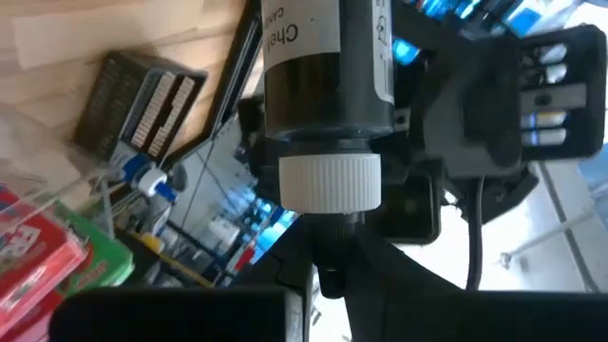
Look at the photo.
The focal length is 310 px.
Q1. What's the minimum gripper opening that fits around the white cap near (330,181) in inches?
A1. 0.6 inches.

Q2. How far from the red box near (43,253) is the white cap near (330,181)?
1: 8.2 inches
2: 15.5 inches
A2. 1: 8.2 inches

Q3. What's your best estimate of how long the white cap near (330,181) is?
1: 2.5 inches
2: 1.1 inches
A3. 2: 1.1 inches

